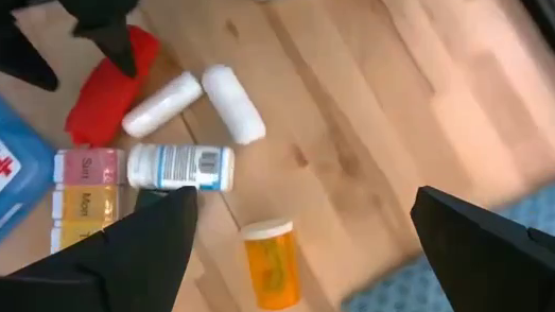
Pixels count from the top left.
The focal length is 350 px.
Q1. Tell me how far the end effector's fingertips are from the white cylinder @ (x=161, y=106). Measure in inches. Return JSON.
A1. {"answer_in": 9.8}

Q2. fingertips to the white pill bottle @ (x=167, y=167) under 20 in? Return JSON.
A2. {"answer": true}

